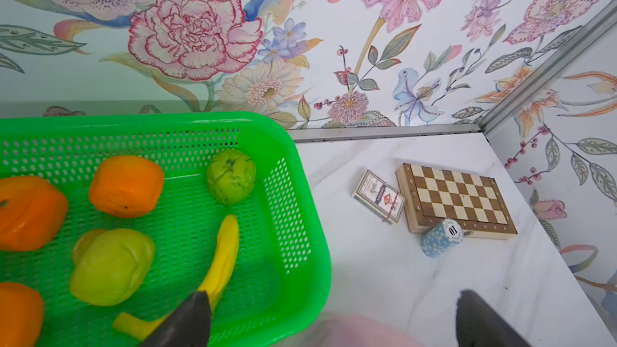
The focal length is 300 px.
1. With x increasing to the right across the image, is the x-coordinate of the banana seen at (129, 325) greater than that of the green pear-like fruit seen at (232, 165)? Format: JSON
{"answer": "no"}
2. Which one, the green pear-like fruit seen at (232, 165) or the banana, is not the rightmost of the two? Format: JSON
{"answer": "the banana"}
3. Suppose you tipped the photo onto its side so its top edge faced right. Which of the green pear-like fruit seen at (232, 165) or the banana would sit nearer the left edge? Format: JSON
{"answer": "the banana"}
